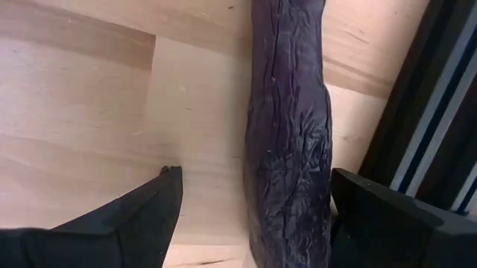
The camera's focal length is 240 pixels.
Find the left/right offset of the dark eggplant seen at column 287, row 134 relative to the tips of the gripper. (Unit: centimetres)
right by 0.8 centimeters
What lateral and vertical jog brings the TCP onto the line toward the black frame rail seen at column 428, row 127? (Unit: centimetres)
right by 8.8 centimeters / up by 1.6 centimeters
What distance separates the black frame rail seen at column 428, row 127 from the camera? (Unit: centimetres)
12.2 centimeters
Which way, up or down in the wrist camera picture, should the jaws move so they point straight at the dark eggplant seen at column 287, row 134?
up
